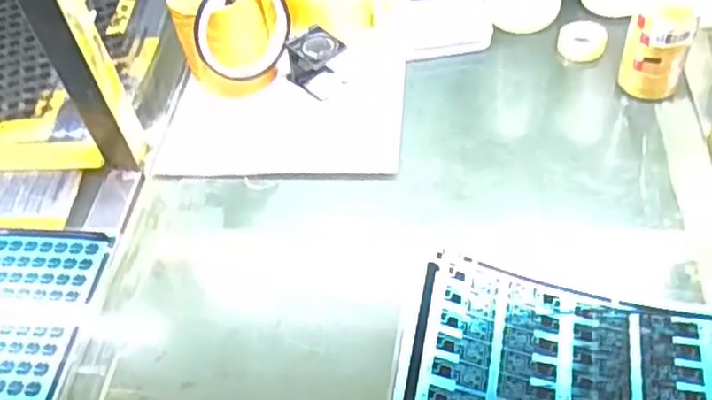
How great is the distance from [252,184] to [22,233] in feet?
0.630

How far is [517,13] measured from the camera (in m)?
0.679

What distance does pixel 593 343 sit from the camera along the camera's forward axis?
44.9cm

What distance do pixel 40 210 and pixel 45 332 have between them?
0.409 feet

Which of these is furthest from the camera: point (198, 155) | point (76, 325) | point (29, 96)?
point (29, 96)

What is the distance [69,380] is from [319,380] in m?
0.177

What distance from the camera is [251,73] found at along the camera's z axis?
61.9cm

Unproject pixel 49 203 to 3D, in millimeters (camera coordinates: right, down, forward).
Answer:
(-261, 3, 579)

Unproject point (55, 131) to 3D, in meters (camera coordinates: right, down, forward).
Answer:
(-0.284, -0.065, 0.642)

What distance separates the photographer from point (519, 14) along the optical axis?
0.679 m

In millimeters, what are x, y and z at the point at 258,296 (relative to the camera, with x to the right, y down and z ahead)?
(-72, 71, 501)

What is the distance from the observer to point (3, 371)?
1.577 ft

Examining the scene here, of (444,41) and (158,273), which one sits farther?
(444,41)

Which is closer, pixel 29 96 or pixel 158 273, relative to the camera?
pixel 158 273

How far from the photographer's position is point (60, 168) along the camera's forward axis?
1.979ft

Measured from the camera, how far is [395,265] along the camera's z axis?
51.0 centimetres

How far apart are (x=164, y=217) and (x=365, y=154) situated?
178 millimetres

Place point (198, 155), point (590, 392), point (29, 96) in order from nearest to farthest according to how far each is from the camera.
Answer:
point (590, 392)
point (198, 155)
point (29, 96)

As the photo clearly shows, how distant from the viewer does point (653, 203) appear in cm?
52.9

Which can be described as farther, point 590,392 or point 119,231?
point 119,231

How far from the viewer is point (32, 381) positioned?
1.555 ft

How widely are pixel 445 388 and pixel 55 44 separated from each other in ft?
1.182

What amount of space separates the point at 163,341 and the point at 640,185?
38.5 cm
